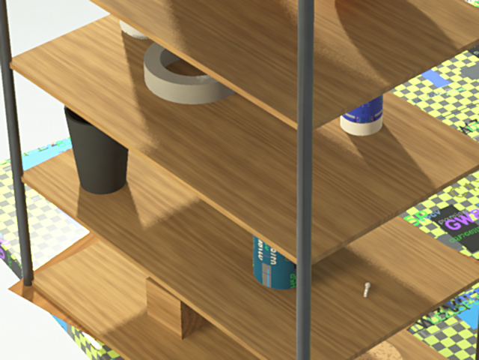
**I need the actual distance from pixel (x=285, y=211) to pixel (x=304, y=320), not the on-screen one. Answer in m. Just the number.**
0.11

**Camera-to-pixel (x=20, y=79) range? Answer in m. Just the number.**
3.86

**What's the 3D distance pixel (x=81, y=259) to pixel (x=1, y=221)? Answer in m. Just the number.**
0.14

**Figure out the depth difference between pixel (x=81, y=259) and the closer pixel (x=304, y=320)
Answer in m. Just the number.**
0.48

